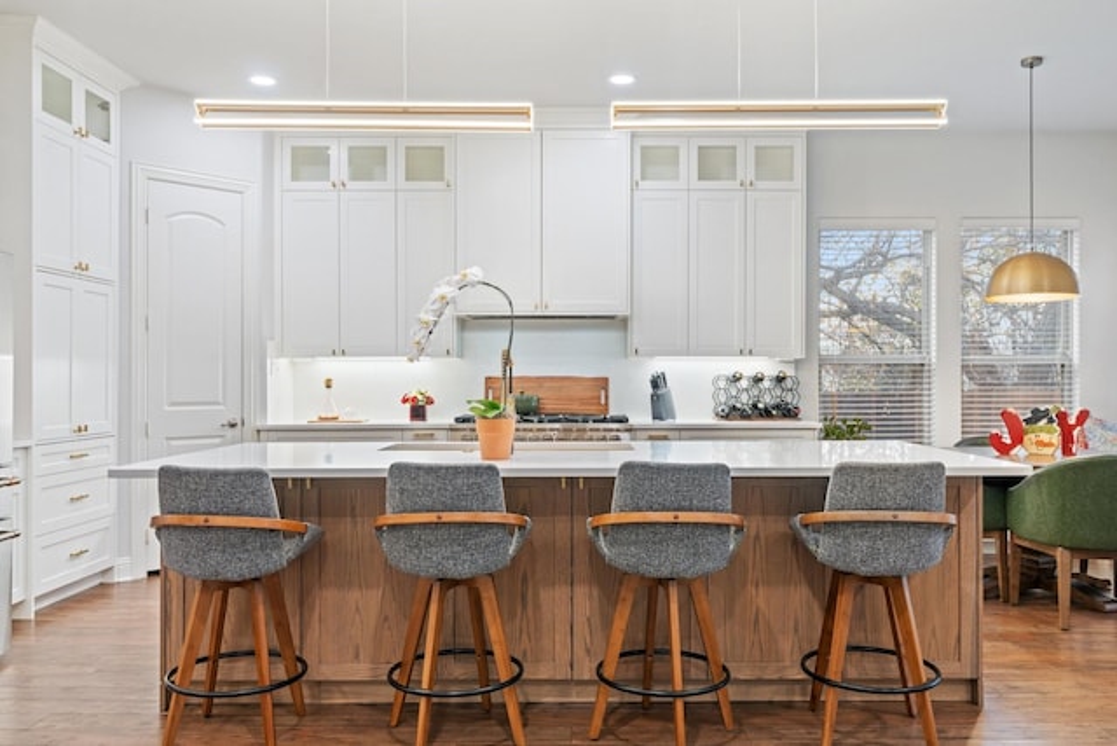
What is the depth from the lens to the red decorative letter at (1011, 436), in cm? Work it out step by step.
Edges: (1005, 407), (1005, 457)
Actual size across the line of sight: about 26.7 cm
Size in the image = 457 - 407 = 50 px
Focal length: about 840 px
Distance = focal length * actual size / size in the image = 840 * 26.7 / 50 = 448.6 cm
